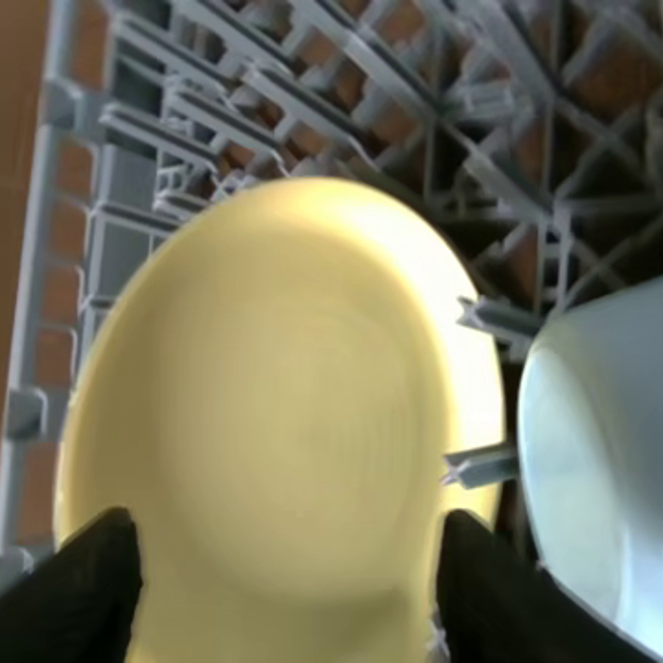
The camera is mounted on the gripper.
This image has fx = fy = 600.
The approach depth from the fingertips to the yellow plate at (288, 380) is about 11.0 cm.
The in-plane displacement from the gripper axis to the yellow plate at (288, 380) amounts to 0.4 cm to the right and 3.5 cm down.
